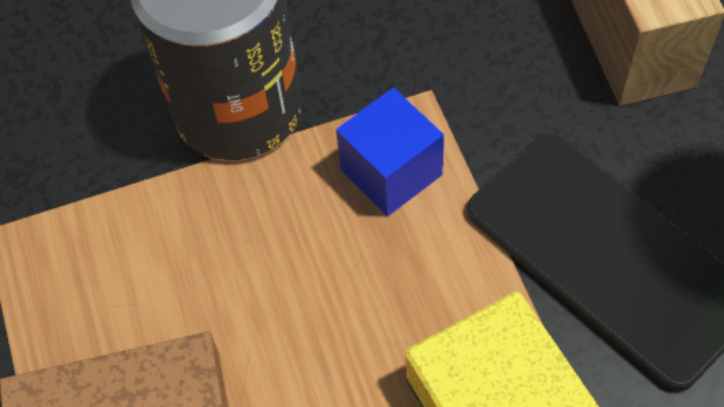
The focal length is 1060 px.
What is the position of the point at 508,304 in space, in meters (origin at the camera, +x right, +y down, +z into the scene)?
(0.070, 0.048, 0.502)

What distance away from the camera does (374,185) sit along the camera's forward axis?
0.561m

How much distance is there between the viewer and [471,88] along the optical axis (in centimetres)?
61.6

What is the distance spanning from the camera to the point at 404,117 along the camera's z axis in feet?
1.830

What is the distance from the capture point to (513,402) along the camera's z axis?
0.478 metres

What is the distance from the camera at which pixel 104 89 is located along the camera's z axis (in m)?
0.627

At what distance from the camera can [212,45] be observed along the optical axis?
0.505m

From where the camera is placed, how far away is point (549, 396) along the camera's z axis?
478 mm

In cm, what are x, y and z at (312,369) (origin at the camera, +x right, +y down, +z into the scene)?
(-2.5, 8.3, 53.2)

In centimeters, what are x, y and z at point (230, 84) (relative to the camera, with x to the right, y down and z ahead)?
(-6.5, -5.9, 53.2)

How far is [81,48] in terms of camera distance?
644 mm

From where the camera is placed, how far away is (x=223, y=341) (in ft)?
1.778
